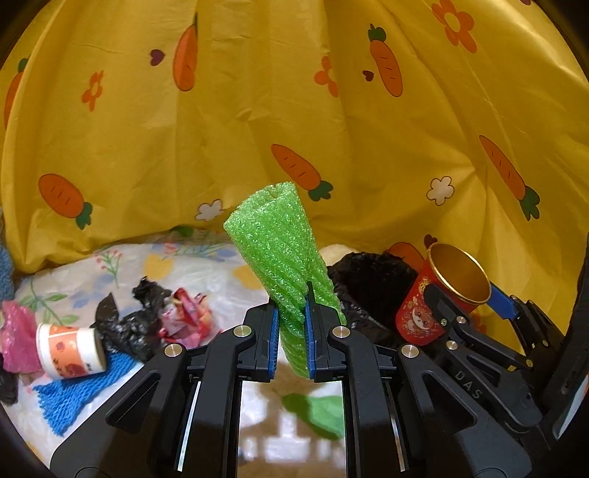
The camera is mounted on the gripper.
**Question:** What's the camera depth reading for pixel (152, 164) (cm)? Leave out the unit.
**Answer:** 31.6

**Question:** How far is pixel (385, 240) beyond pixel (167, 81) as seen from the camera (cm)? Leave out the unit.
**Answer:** 26.0

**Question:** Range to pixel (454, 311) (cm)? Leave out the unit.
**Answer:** 11.5

